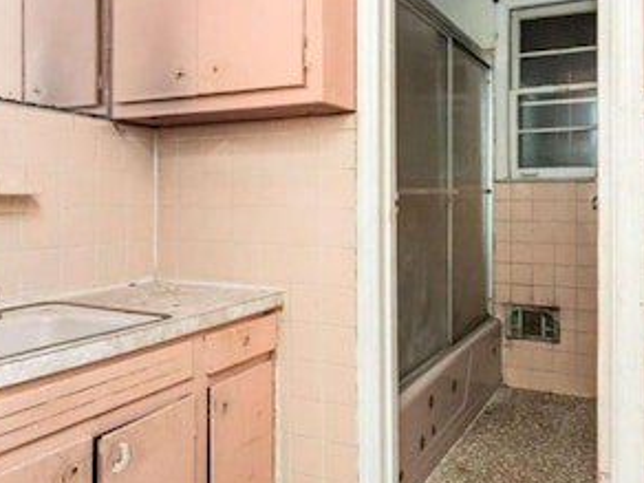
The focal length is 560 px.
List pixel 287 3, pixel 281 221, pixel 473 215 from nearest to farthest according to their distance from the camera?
pixel 287 3
pixel 281 221
pixel 473 215

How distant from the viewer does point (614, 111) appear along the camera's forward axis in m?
1.31

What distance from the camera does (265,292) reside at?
1.81m

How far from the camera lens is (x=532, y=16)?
3.09 m

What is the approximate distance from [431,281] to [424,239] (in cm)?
19

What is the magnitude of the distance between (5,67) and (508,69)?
2509mm

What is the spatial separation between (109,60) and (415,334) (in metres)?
1.49

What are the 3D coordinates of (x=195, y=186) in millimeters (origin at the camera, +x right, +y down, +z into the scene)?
(-415, -198, 2000)

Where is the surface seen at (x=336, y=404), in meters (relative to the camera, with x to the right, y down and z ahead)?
(0.06, 0.49, 1.77)

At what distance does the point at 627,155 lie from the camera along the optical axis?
126 cm

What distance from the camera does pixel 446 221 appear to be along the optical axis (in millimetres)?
2582

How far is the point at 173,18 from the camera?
174 centimetres

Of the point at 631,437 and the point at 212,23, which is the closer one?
the point at 631,437

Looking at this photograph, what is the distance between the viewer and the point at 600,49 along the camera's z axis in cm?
136

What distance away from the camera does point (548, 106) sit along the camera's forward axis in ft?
10.1

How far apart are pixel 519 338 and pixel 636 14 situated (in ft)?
7.25

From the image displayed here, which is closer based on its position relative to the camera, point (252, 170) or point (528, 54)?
point (252, 170)

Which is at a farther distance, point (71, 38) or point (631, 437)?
point (71, 38)

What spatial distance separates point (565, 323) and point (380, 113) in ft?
6.41

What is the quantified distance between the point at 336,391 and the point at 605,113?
111cm

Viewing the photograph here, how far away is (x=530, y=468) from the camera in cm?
222

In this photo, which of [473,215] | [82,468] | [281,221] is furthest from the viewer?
[473,215]

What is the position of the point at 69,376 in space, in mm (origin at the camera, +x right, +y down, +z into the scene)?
(-493, 264, 1234)
